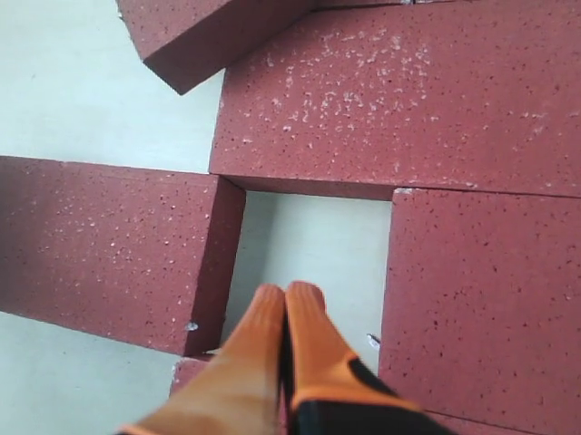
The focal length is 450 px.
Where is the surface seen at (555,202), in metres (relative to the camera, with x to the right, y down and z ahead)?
(0.140, 0.003, 0.238)

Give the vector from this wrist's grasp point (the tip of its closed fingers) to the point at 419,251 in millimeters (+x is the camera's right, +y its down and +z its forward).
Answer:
(75, -1, 135)

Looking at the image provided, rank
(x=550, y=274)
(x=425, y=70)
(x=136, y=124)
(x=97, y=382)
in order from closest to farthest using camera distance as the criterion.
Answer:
(x=550, y=274) < (x=425, y=70) < (x=97, y=382) < (x=136, y=124)

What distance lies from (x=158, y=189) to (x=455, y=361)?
220 mm

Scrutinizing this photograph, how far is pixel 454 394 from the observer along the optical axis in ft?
0.768

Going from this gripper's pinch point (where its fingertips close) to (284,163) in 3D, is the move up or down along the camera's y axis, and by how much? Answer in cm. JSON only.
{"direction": "up", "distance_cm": 5.4}

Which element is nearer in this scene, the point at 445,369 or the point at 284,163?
the point at 445,369

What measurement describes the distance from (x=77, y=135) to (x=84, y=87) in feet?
0.156

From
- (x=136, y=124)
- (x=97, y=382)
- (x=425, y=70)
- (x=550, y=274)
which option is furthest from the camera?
(x=136, y=124)

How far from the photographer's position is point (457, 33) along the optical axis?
0.905 feet

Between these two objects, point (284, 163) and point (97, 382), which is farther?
point (97, 382)

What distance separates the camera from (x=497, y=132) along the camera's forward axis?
255 millimetres

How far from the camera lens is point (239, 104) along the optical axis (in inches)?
12.49

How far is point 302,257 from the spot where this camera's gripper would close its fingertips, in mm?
203

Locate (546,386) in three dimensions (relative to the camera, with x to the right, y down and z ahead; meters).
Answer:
(0.126, 0.093, 0.222)

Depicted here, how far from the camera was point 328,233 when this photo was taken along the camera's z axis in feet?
1.050

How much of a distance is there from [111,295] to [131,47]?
232mm

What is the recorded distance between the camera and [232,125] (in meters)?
0.315

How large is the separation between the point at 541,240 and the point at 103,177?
293mm

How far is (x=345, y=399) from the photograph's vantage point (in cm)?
6.8

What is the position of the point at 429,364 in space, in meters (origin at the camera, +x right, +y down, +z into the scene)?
(0.075, 0.090, 0.241)

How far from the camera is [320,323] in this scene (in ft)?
0.305

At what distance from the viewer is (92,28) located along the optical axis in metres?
0.437

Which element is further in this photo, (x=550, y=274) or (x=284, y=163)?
(x=284, y=163)

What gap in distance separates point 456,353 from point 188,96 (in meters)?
0.283

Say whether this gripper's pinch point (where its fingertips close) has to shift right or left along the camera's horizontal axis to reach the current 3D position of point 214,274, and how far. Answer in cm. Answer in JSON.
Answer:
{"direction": "left", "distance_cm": 5.1}

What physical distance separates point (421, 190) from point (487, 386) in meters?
0.108
